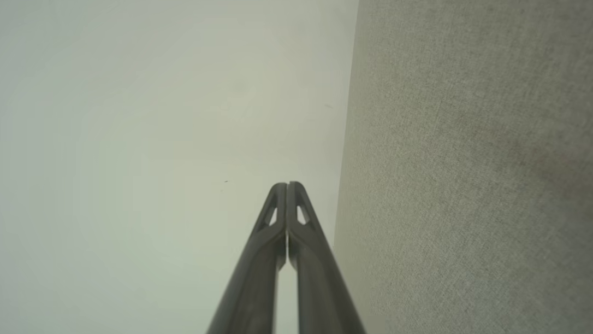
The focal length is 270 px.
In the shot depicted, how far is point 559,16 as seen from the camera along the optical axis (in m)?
0.112

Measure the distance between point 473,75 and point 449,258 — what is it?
11.9cm

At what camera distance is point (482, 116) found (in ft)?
0.504

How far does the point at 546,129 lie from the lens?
0.118m

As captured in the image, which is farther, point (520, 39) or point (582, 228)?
point (520, 39)

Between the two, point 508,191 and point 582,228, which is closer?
point 582,228

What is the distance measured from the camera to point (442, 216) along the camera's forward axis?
0.613 feet

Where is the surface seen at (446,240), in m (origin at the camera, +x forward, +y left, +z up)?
(0.182, -0.105, -0.051)

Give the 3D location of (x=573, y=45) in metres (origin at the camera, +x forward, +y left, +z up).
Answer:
(0.107, -0.113, 0.050)

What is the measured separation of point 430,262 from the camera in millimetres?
200

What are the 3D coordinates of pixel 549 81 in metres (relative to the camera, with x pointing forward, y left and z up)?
(0.117, -0.112, 0.038)

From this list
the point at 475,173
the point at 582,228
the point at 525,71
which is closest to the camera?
the point at 582,228

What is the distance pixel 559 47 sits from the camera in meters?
0.113

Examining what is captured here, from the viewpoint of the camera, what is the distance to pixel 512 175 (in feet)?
0.441

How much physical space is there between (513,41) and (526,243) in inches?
3.98

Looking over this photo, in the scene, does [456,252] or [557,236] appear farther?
[456,252]

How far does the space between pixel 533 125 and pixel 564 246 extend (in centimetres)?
5.6

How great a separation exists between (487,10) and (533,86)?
55 millimetres

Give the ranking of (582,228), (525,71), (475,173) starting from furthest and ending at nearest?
(475,173), (525,71), (582,228)

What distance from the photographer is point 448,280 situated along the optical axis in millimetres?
181

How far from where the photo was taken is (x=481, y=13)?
15.5 centimetres

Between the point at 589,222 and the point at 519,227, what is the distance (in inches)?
1.24

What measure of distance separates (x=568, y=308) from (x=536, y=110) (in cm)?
8.9
